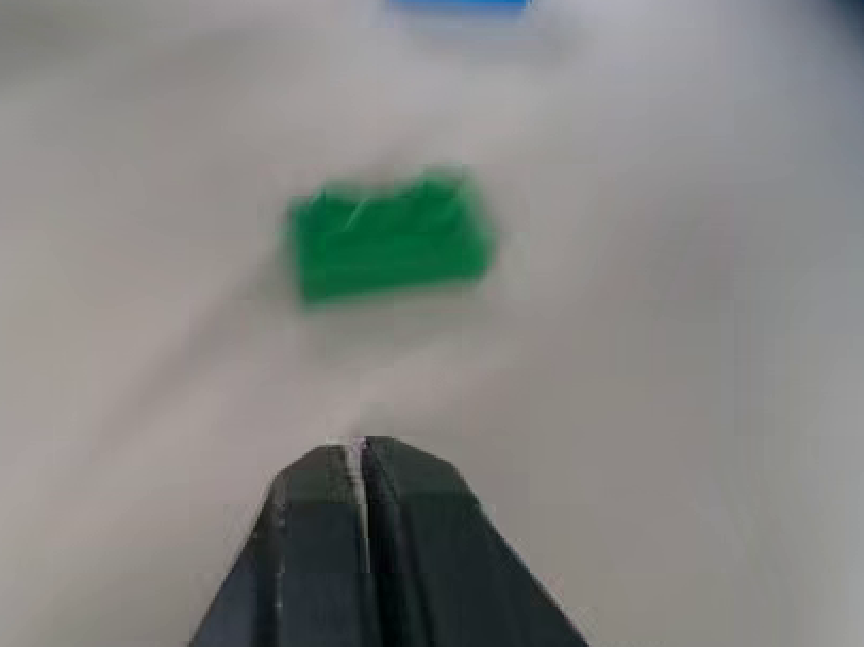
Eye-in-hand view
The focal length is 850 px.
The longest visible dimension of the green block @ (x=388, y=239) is 32 millimetres.
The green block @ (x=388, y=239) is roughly 17 millimetres across.
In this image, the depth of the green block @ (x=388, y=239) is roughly 134 millimetres.
